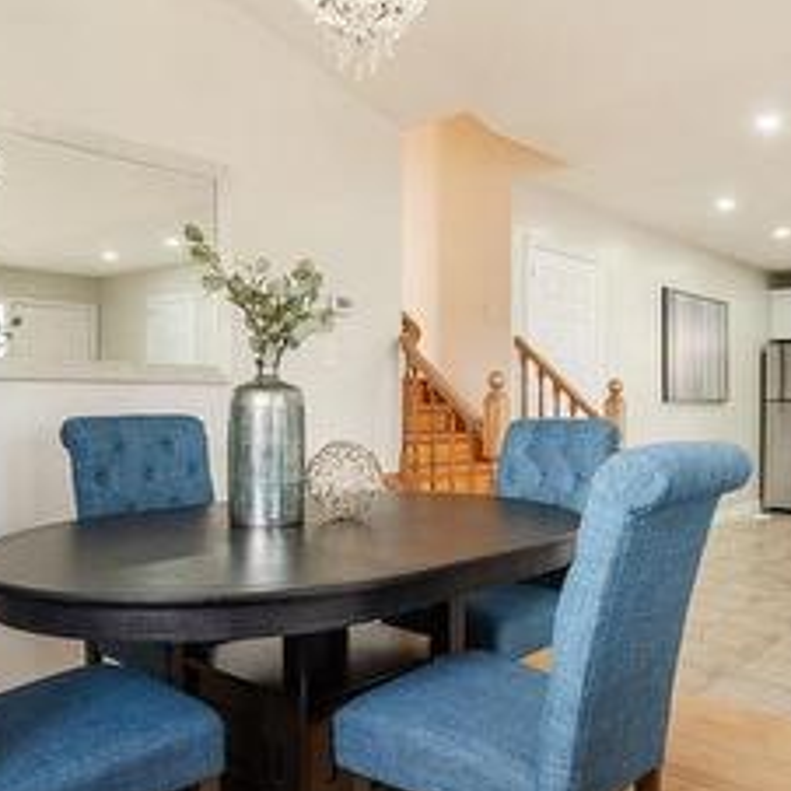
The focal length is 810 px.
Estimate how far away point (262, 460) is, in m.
1.887
